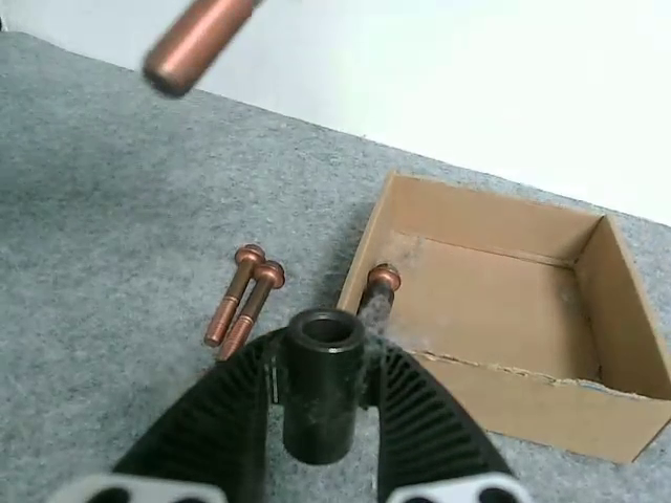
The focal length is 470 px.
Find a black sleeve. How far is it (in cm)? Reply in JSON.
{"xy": [324, 368], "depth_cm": 10.6}
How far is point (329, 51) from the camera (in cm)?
46.5
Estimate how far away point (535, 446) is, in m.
0.232
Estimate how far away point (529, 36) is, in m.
0.391
